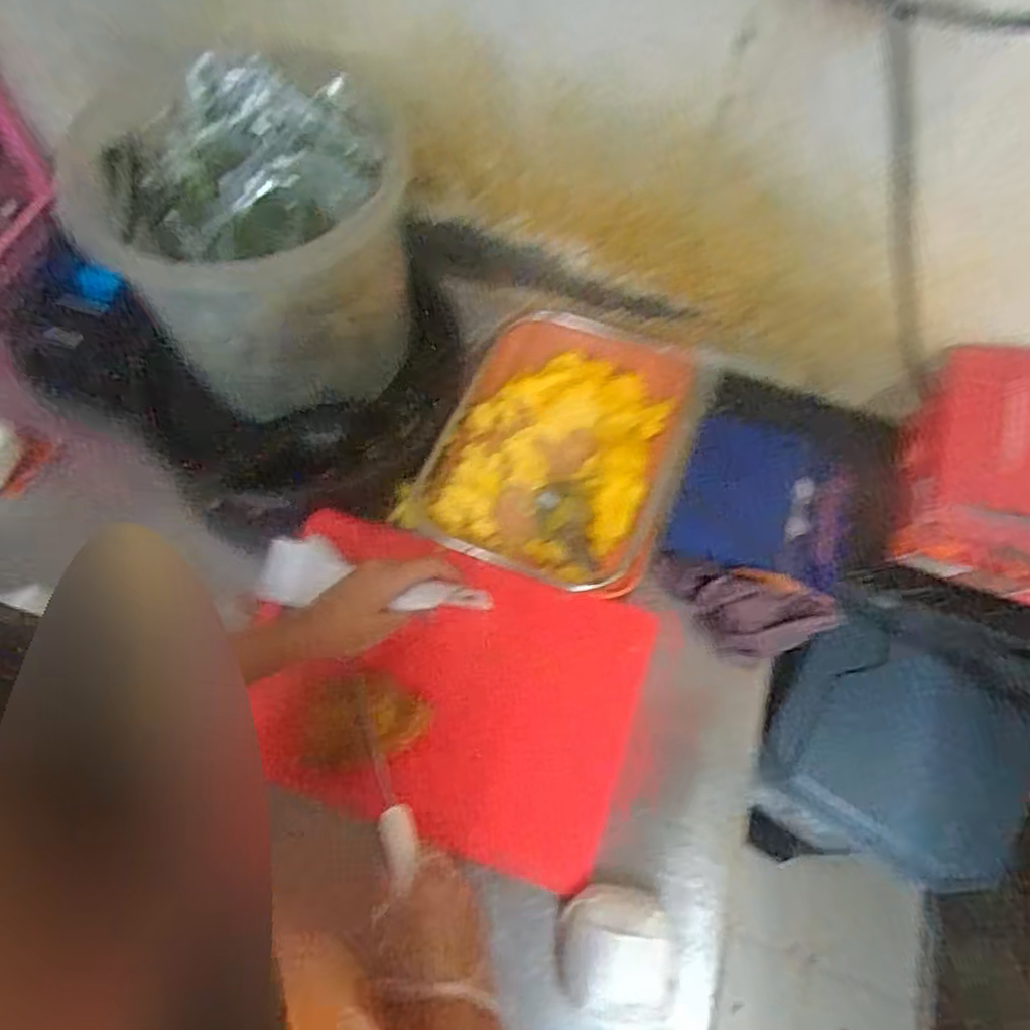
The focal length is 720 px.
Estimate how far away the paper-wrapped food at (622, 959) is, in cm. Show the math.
Edges: (607, 882), (607, 1017)
True size ≈ 10.0 cm
Apparent size = 1017 - 882 = 135 px
Depth = focal length × true size / apparent size = 720 × 10.0 / 135 = 53.3 cm
